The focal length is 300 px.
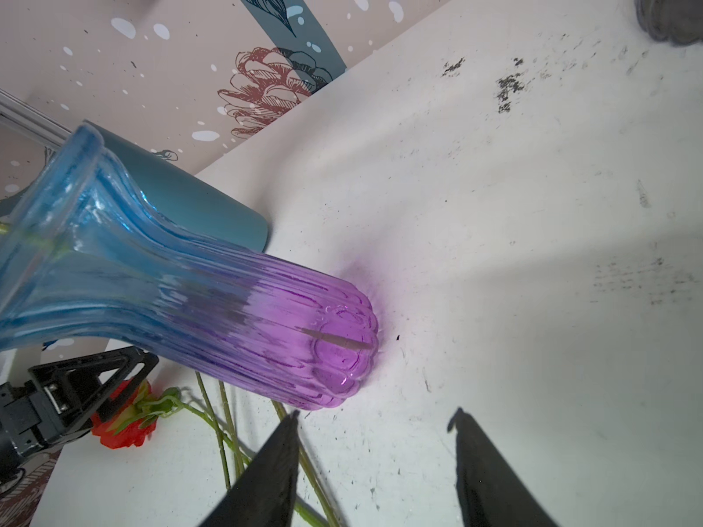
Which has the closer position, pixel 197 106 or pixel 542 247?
pixel 542 247

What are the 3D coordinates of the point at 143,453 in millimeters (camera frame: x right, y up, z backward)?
(-275, -237, -424)

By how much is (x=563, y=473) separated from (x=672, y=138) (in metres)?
0.214

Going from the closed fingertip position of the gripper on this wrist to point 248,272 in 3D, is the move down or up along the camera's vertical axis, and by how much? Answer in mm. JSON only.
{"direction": "up", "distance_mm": 44}

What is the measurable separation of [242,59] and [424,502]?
64.6cm

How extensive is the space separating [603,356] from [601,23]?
0.278 m

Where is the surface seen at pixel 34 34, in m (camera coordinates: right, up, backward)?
(-0.541, 0.370, -0.553)

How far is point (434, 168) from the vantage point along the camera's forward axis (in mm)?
300

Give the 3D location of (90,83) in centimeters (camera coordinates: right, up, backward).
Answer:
(-50.6, 33.0, -62.0)

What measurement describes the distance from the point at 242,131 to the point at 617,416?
73.6cm

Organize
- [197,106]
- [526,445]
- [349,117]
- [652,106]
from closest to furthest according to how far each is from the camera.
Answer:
[526,445] → [652,106] → [349,117] → [197,106]

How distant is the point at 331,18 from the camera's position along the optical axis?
46.6cm

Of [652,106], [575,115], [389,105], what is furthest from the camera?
[389,105]

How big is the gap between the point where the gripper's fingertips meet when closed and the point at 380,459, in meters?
0.157

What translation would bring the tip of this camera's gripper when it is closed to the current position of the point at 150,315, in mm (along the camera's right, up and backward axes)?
(-104, 25, -58)

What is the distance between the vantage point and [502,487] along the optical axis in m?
0.063

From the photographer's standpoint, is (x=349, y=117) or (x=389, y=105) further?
(x=349, y=117)

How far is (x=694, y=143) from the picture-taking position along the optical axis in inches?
6.73

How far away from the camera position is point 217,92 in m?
0.602

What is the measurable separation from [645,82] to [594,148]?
60mm

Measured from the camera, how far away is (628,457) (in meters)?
0.142

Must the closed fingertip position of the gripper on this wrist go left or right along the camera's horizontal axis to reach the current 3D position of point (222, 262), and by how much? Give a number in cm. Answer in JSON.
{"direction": "left", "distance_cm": 7.9}

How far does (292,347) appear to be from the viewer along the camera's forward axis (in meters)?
0.197

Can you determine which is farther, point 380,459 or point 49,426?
point 49,426

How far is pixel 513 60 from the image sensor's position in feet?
0.950

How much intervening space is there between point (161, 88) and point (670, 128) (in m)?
0.768

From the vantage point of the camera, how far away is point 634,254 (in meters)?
0.171
